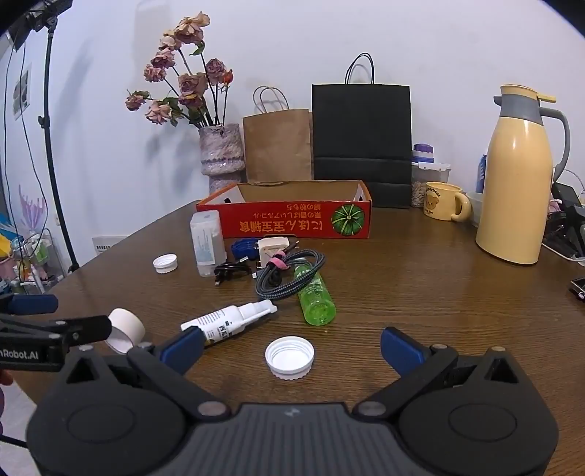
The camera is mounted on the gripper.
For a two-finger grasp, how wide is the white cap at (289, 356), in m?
I'd estimate 0.040 metres.
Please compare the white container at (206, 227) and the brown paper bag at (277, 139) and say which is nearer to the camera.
The nearer one is the white container.
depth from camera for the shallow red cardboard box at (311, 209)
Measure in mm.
I'd say 464 millimetres.
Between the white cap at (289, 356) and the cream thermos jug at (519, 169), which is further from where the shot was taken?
The cream thermos jug is further.
